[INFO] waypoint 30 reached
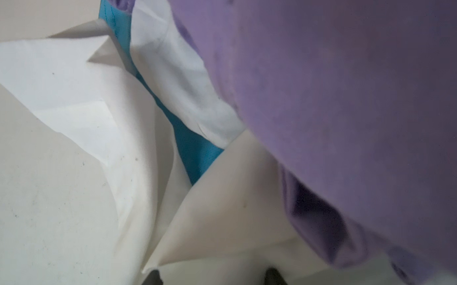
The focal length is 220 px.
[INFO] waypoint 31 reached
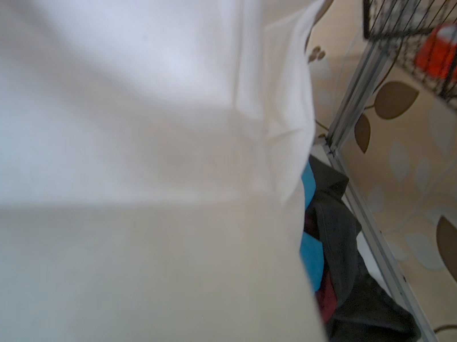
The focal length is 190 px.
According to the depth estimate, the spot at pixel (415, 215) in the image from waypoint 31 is fourteen inches from the camera.
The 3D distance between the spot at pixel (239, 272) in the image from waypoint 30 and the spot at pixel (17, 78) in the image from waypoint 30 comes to six inches.
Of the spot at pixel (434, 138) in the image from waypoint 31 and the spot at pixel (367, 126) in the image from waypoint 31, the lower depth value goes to the spot at pixel (434, 138) in the image from waypoint 31.
